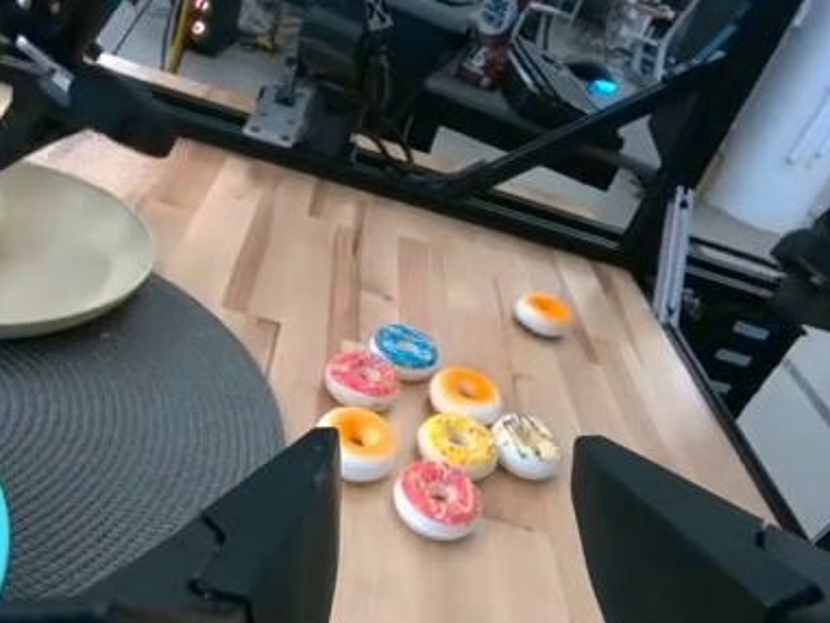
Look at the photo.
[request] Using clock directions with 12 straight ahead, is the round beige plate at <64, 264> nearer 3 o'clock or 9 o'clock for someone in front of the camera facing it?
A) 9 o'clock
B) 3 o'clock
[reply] B
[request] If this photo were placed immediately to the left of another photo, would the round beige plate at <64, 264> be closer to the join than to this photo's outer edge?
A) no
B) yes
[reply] A
